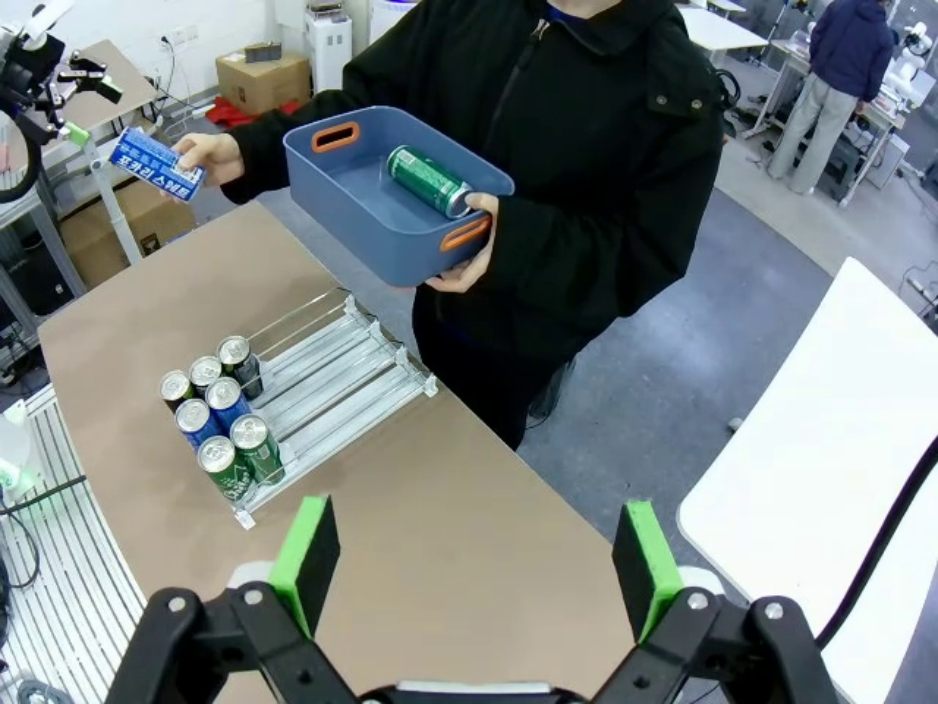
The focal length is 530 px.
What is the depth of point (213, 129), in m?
2.790
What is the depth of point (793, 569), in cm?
74.3
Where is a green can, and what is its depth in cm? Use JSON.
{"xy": [428, 179], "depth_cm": 68.0}
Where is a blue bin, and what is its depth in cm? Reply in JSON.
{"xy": [353, 206], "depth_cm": 58.4}
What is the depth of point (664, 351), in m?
2.122
